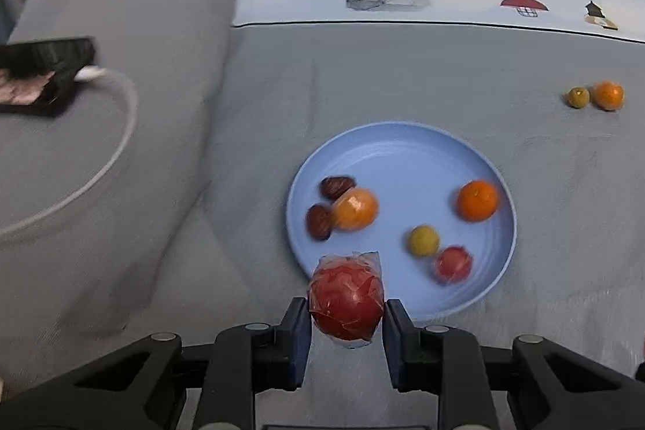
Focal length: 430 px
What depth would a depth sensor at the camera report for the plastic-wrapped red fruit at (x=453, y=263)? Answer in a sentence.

The plastic-wrapped red fruit at (x=453, y=263) sits about 33.6cm away.

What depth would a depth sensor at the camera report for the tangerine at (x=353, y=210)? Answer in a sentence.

The tangerine at (x=353, y=210) sits about 35.6cm away.

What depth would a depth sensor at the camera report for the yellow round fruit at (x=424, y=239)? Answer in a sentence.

The yellow round fruit at (x=424, y=239) sits about 35.1cm away.

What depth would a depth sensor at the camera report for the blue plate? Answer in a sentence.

The blue plate sits about 40.7cm away.

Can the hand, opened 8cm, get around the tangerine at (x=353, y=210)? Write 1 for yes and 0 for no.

1

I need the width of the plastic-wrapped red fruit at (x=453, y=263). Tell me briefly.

Best guess: 3.1cm.

